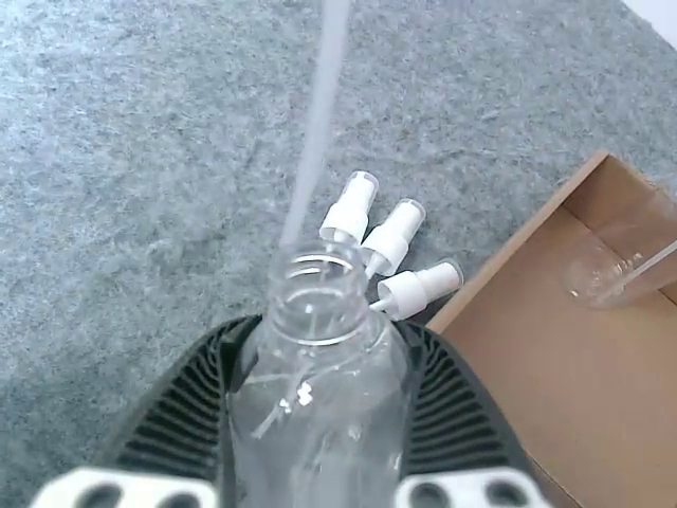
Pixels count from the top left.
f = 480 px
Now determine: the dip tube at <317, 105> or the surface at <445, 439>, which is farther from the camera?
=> the dip tube at <317, 105>
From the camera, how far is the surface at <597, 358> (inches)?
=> 10.5 in
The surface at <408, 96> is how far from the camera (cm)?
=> 31.7 cm
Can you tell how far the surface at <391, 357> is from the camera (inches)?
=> 4.6 in
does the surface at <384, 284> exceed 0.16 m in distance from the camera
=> yes
